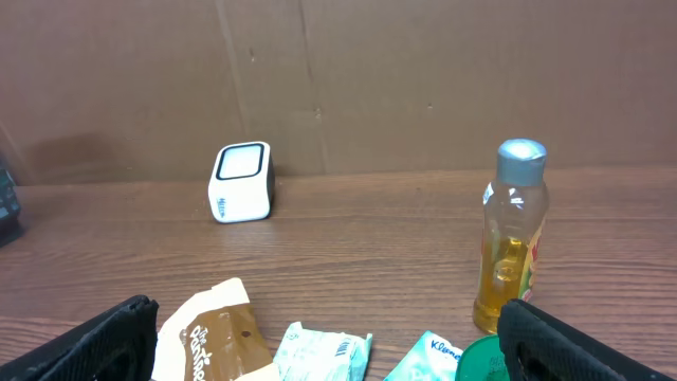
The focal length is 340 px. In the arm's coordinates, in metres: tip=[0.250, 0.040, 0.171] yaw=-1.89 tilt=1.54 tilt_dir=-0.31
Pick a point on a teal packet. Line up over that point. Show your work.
Teal packet: at (428, 364)
Where the gripper would land: below the picture
Error right in the picture: about 0.049 m
Error up in the picture: about 0.095 m
Picture right, in the arm's axes = (cos(yaw), sin(yaw)) = (cos(-1.89), sin(-1.89)) = (-0.314, -0.949)
Picture up, in the arm's axes = (-sin(yaw), cos(yaw)) = (0.949, -0.314)
Move = error right * picture right + error up * picture up = 0.049 * (-0.314, -0.949) + 0.095 * (0.949, -0.314) = (0.075, -0.076) m
Goal = tip + move = (0.250, 0.040) + (0.075, -0.076) = (0.325, -0.036) m
Length of the move = sqrt(0.075^2 + (-0.076)^2) = 0.107 m
Lined up already (within 0.02 m)? 0.107 >= 0.02, so no
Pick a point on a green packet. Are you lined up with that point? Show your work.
Green packet: at (318, 355)
Where the gripper would land: below the picture
Error right in the picture: about -0.034 m
Error up in the picture: about 0.115 m
Picture right, in the arm's axes = (cos(yaw), sin(yaw)) = (cos(-1.89), sin(-1.89)) = (-0.314, -0.949)
Picture up, in the arm's axes = (-sin(yaw), cos(yaw)) = (0.949, -0.314)
Move = error right * picture right + error up * picture up = -0.034 * (-0.314, -0.949) + 0.115 * (0.949, -0.314) = (0.120, -0.004) m
Goal = tip + move = (0.250, 0.040) + (0.120, -0.004) = (0.370, 0.036) m
Length of the move = sqrt(0.120^2 + (-0.004)^2) = 0.120 m
Lined up (within 0.02 m)? 0.120 >= 0.02, so no
